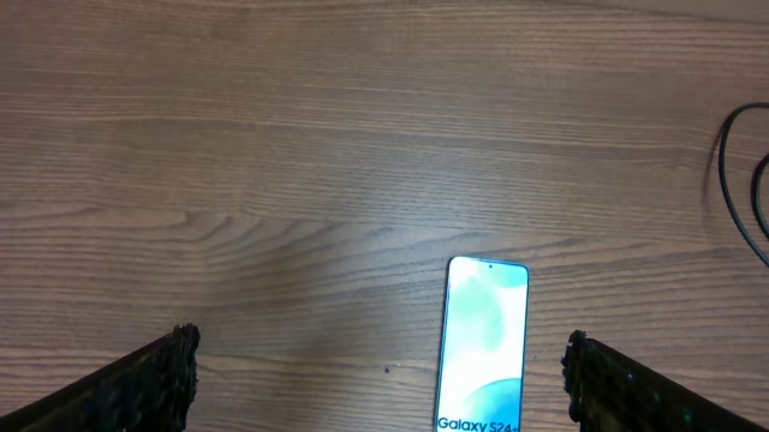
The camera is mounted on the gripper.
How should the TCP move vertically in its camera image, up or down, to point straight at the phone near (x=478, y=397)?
down
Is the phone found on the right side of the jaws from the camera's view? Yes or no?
yes
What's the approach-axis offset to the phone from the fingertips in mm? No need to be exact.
164
